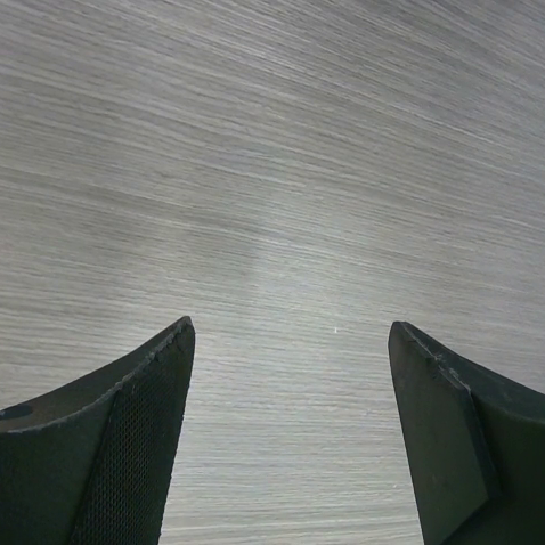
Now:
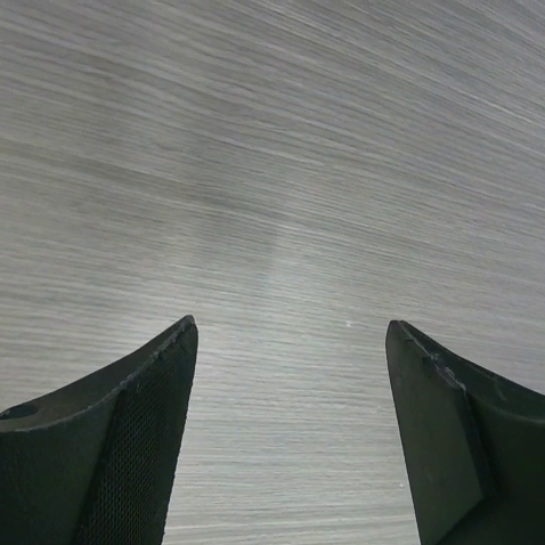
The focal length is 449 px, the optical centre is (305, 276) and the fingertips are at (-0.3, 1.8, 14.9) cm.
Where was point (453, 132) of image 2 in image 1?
[422, 154]
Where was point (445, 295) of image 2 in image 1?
[424, 302]
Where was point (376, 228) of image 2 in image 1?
[356, 241]
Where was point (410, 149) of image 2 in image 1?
[383, 170]
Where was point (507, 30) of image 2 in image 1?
[465, 64]
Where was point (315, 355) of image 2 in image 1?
[305, 360]
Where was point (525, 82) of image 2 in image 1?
[483, 108]
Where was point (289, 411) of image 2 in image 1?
[283, 413]
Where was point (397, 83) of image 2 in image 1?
[368, 113]
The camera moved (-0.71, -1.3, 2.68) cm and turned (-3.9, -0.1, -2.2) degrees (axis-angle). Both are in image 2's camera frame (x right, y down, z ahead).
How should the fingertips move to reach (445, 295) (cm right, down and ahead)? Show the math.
Same point in image 1: (424, 302)
Lens distortion: small
Corrected for the turn = (424, 302) rotated by (3.9, 0.1, 2.2) degrees = (424, 276)
Parallax in x = 424 - 445 = -21 px
Pixels from centre = 424 - 305 = 119 px
Depth = (focal length * move right - pixels from centre * move ahead) / parallax = (449 * (-0.71) - 119 * 2.68) / (-21) = (-318.79 - 318.92) / (-21) = -637.71 / (-21) = 30.4 cm
Right of the camera = (x - centre x) * depth / focal length = (445 - 305) * 30.4 / 449 = 9.5 cm
Down from the camera = (y - centre y) * depth / focal length = (295 - 276) * 30.4 / 449 = 1.3 cm
From the fingertips = (right, down, depth) - fingertips = (9.5, 1.3, 30.4) - (-0.3, 1.8, 14.9) = (9.8, -0.5, 15.5) cm
Between the fingers? no
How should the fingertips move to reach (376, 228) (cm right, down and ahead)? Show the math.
Same point in image 1: (356, 241)
Lens distortion: small
Corrected for the turn = (356, 241) rotated by (3.9, 0.1, 2.2) degrees = (359, 212)
Parallax in x = 359 - 376 = -17 px
Pixels from centre = 359 - 305 = 54 px
Depth = (focal length * move right - pixels from centre * move ahead) / parallax = (449 * (-0.71) - 54 * 2.68) / (-17) = (-318.79 - 144.72) / (-17) = -463.51 / (-17) = 27.3 cm
Right of the camera = (x - centre x) * depth / focal length = (376 - 305) * 27.3 / 449 = 4.3 cm
Down from the camera = (y - centre y) * depth / focal length = (228 - 276) * 27.3 / 449 = -2.9 cm
From the fingertips = (right, down, depth) - fingertips = (4.3, -2.9, 27.3) - (-0.3, 1.8, 14.9) = (4.6, -4.7, 12.4) cm
Between the fingers? no
